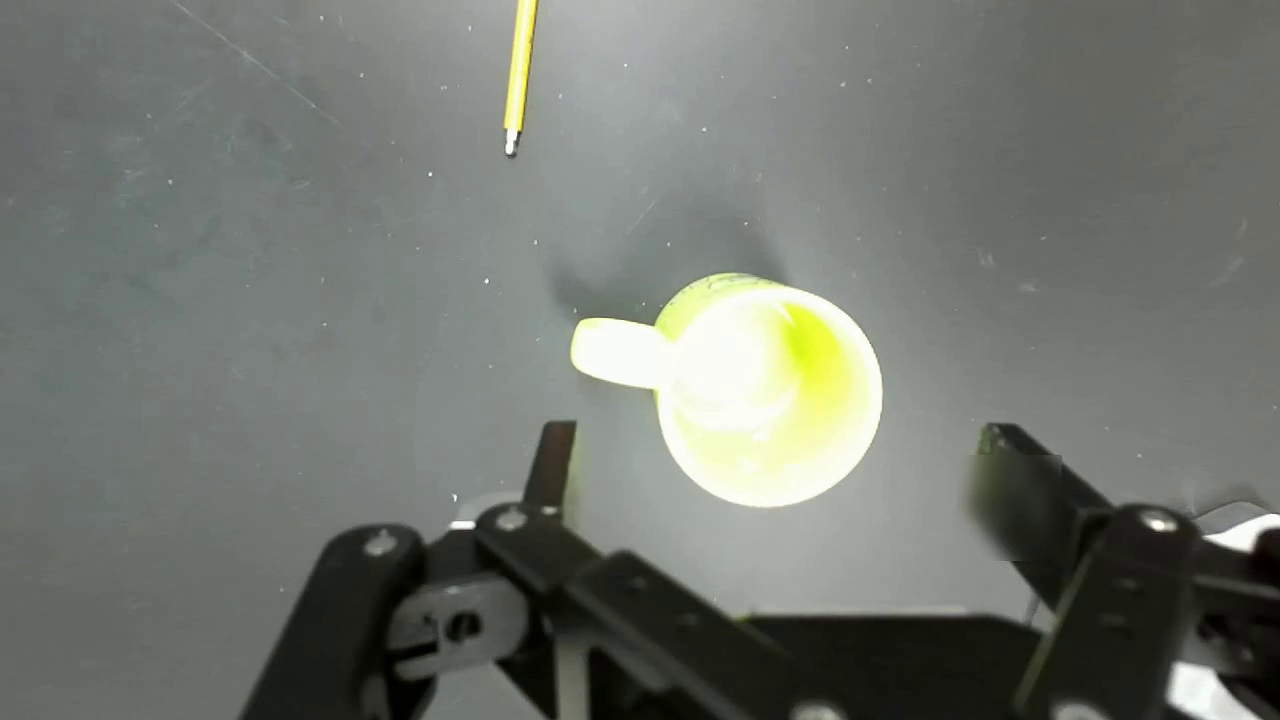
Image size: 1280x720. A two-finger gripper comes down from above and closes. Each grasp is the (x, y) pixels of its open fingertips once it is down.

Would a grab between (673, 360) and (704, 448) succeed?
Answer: No

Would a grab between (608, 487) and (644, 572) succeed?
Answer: No

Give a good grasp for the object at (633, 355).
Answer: [[643, 422], [799, 273]]

